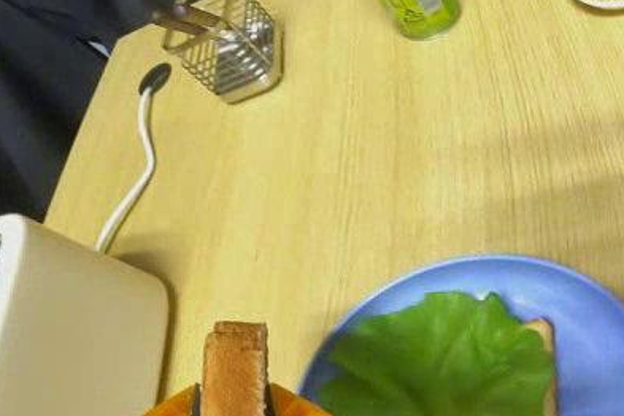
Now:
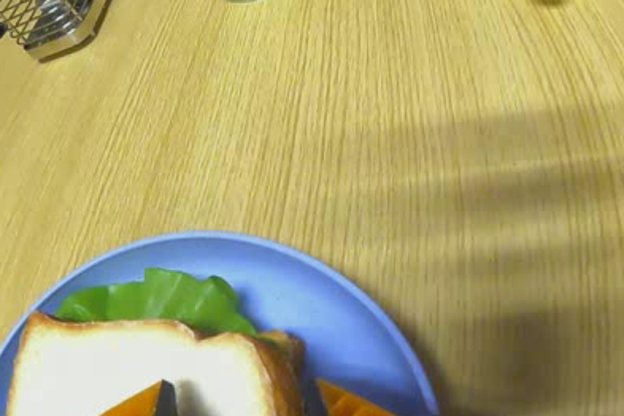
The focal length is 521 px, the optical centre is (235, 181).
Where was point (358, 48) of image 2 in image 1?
[542, 83]
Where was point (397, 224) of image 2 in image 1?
[605, 234]
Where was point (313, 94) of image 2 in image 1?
[517, 128]
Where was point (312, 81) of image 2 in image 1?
[512, 117]
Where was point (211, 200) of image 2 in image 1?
[455, 226]
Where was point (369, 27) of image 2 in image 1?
[546, 63]
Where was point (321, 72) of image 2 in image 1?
[518, 107]
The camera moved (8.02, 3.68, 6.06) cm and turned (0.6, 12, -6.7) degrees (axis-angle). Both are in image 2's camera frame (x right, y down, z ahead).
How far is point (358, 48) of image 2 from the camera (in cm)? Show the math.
Match in image 1: (542, 83)
Lens distortion: too large to triangulate
Depth ≈ 29.4 cm
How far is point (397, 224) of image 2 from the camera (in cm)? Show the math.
Match in image 1: (605, 234)
Lens distortion: too large to triangulate
Depth ≈ 22.0 cm
